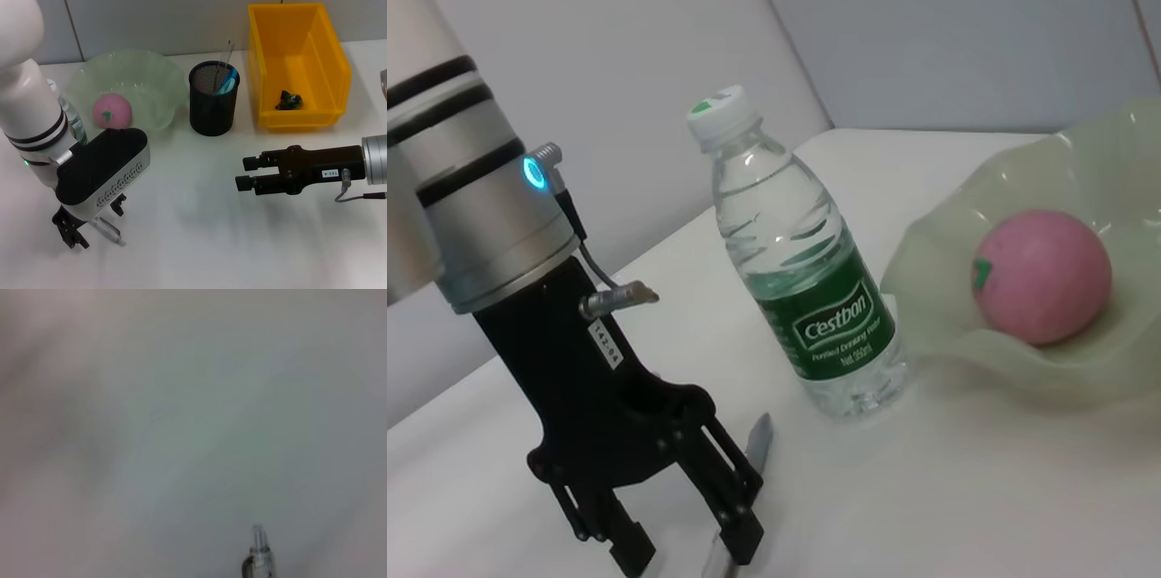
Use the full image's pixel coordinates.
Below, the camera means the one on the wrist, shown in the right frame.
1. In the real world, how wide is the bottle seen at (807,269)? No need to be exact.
~0.06 metres
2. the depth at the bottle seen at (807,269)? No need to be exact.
~0.41 metres
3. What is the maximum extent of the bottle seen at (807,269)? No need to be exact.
~0.18 metres
